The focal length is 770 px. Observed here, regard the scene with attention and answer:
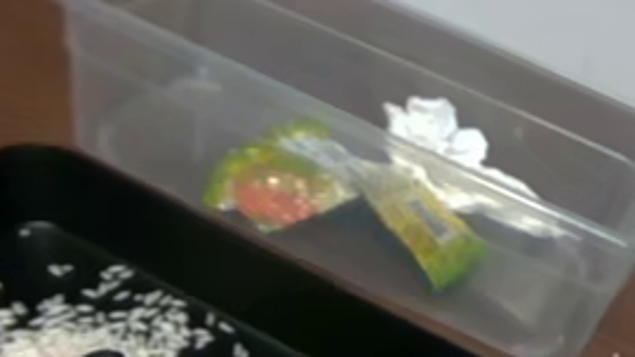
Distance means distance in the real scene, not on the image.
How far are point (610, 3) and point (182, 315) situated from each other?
409 mm

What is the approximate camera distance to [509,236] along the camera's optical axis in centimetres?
33.5

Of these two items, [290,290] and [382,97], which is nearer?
[290,290]

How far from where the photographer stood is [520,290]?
0.351 metres

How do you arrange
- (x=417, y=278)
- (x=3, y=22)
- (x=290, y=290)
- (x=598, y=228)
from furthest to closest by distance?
(x=3, y=22) → (x=417, y=278) → (x=290, y=290) → (x=598, y=228)

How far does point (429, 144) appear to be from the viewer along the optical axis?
439 mm

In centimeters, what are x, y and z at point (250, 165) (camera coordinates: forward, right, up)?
(40.0, -3.2, 0.7)

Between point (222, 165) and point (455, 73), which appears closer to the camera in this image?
point (222, 165)

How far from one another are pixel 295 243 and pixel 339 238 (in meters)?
0.028

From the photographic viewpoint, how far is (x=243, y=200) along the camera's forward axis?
16.34 inches

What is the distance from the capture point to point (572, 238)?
0.319 meters

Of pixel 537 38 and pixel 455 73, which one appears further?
pixel 537 38

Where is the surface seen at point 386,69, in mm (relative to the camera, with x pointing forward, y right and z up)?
(465, 42, 66)

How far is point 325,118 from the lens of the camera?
34.9 centimetres

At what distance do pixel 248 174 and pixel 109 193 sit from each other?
6.5cm

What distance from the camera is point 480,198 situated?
0.331m

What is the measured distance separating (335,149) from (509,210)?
0.086 m

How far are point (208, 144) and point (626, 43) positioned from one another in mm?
365

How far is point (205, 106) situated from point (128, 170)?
80mm

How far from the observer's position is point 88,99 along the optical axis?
0.425 meters

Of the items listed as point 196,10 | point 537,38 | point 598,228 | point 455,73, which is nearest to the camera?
point 598,228

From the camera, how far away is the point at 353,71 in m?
0.476

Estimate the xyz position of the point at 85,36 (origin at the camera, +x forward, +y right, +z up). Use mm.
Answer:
(396, -109, 69)
